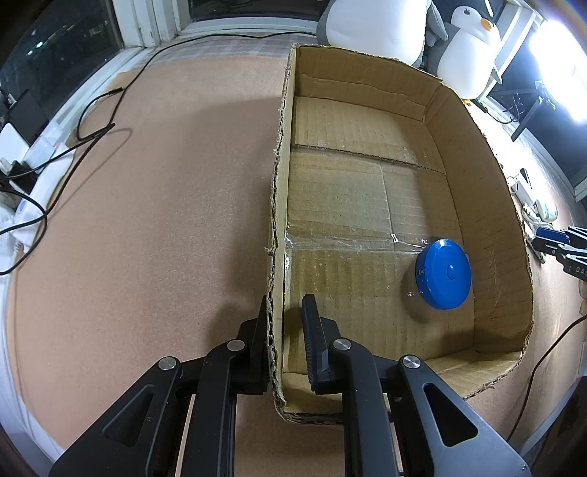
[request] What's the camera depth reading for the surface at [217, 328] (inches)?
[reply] Roughly 5.0 inches.
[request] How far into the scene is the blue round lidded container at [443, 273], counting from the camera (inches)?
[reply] Roughly 4.9 inches.
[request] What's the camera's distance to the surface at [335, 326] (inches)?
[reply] Roughly 3.7 inches.
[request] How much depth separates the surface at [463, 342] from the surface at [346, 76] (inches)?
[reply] Roughly 1.9 inches.
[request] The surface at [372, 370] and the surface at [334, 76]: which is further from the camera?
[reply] The surface at [334, 76].
